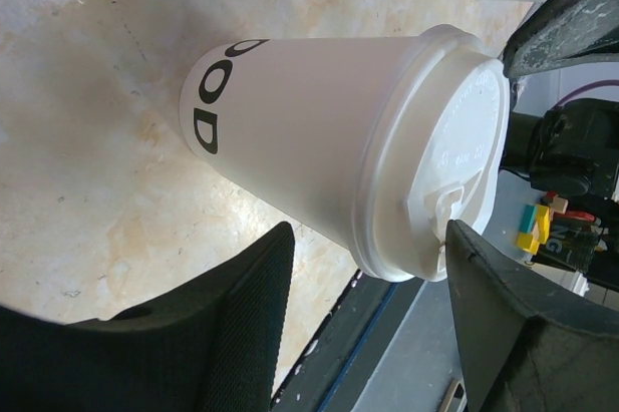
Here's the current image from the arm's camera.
- end effector tip to the cup at pixel x=338, y=144 distance: 0.037 metres
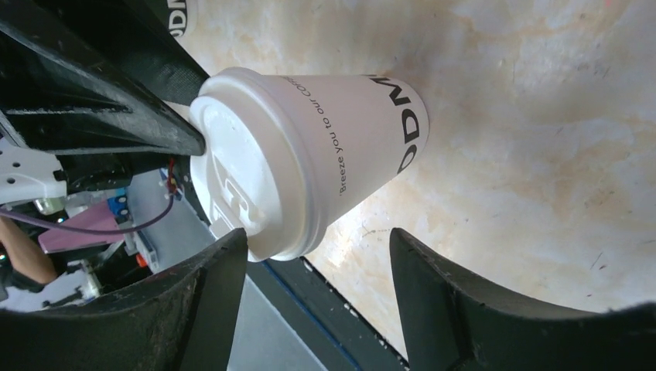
- end effector tip to the takeout coffee at pixel x=310, y=154 distance: 0.039 metres
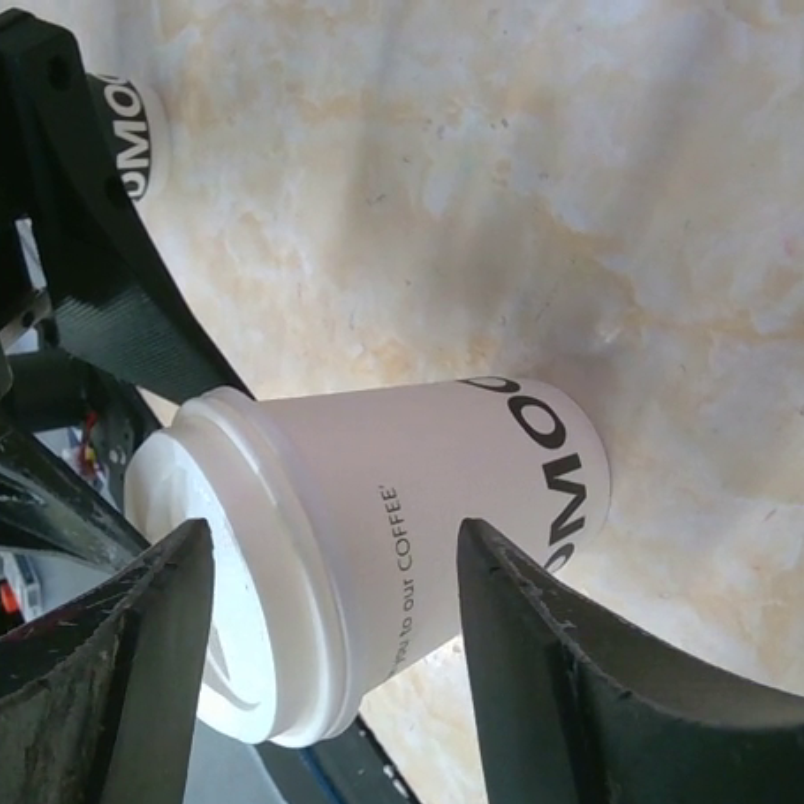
- end effector tip to the cup at pixel x=402, y=513 distance: 0.026 metres
